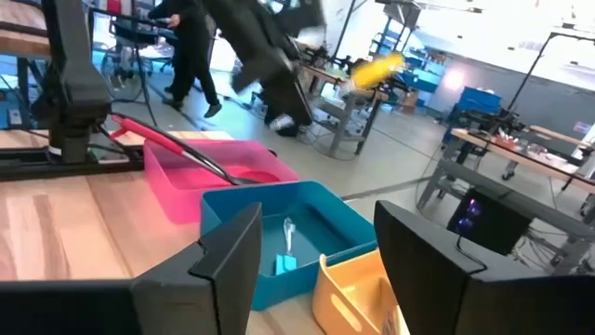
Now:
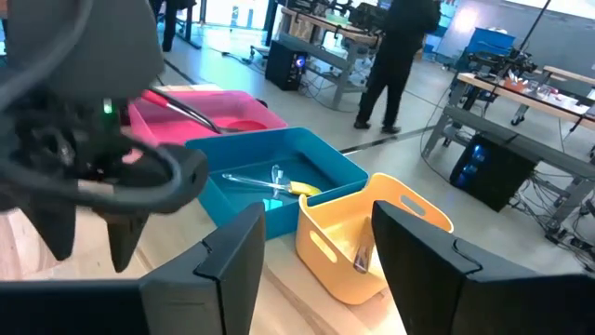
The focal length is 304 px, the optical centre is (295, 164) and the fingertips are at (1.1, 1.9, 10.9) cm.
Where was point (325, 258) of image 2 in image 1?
[348, 325]
